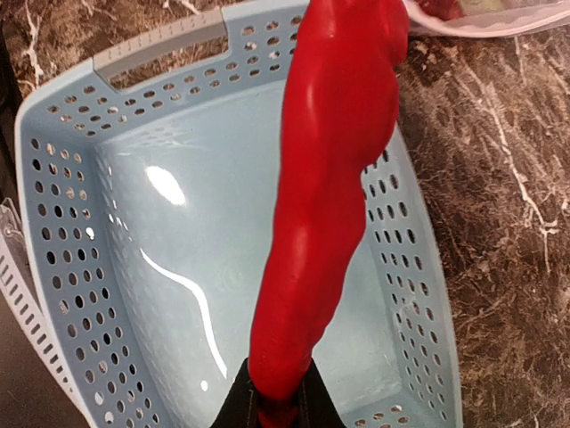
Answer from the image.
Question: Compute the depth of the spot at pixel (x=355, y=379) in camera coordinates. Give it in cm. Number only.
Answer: 20.8

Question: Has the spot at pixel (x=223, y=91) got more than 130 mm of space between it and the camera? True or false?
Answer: true

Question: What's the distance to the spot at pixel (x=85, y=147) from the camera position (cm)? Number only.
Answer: 20.5

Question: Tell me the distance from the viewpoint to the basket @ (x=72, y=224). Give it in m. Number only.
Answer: 0.174

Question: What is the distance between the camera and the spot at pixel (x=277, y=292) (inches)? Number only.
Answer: 2.4

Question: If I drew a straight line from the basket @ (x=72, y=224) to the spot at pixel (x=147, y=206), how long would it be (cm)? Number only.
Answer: 5.9

